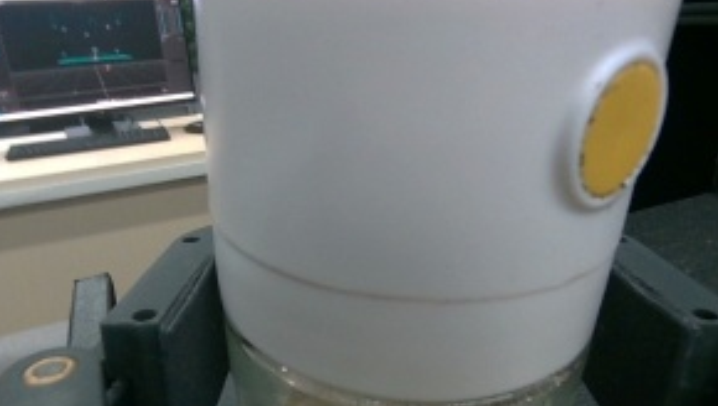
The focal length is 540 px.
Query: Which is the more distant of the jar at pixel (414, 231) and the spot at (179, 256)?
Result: the spot at (179, 256)
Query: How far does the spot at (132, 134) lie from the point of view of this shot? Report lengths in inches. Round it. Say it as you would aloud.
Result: fifty-eight inches
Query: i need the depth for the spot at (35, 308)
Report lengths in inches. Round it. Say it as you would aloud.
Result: forty-nine inches
